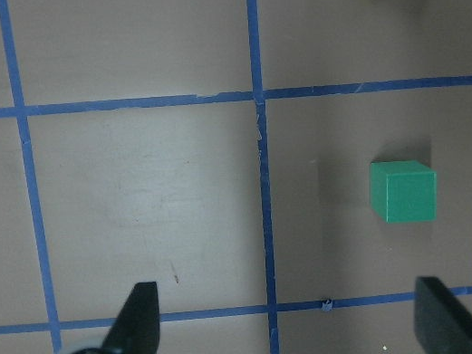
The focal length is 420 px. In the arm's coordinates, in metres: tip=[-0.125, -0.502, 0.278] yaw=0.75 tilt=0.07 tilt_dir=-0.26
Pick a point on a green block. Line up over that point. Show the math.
Green block: at (404, 186)
Going straight down, the gripper lands at: (252, 149)
Error right in the image ~ 0.143 m
Error up in the image ~ -0.029 m
Image right, in the arm's axes = (cos(yaw), sin(yaw)) = (cos(0.75), sin(0.75)) = (0.732, 0.682)
Image up, in the arm's axes = (-sin(yaw), cos(yaw)) = (-0.682, 0.732)
Move = error right * image right + error up * image up = 0.143 * (0.732, 0.682) + (-0.029) * (-0.682, 0.732) = (0.124, 0.076) m
Goal = tip + move = (-0.125, -0.502) + (0.124, 0.076) = (-0.001, -0.426) m
Length of the move = sqrt(0.124**2 + 0.076**2) = 0.145 m
Lined up already (within 0.02 m)? 0.145 >= 0.02, so no
